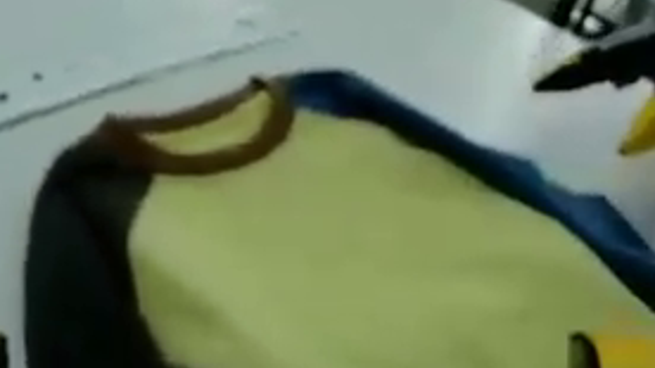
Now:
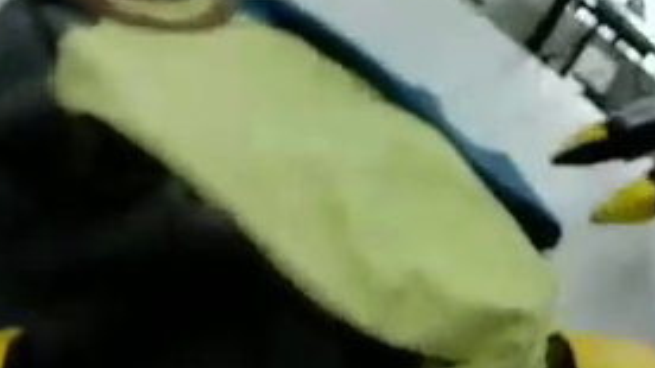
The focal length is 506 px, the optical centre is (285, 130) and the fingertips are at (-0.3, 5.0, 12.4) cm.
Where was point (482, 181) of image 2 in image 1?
[607, 264]
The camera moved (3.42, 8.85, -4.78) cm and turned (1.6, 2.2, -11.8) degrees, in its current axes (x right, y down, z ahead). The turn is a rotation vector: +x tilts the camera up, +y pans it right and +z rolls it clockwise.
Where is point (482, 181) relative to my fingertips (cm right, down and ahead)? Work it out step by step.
In image 1: (607, 264)
Lens distortion: too large to triangulate
Depth ≈ 29.9 cm
Right of the camera ≈ 12.4 cm
Down from the camera ≈ 3.2 cm
Offset = (right, down, depth) - fingertips = (12.4, 3.2, 29.9) - (-0.3, 5.0, 12.4) = (12.7, -1.8, 17.5) cm
Between the fingers? no
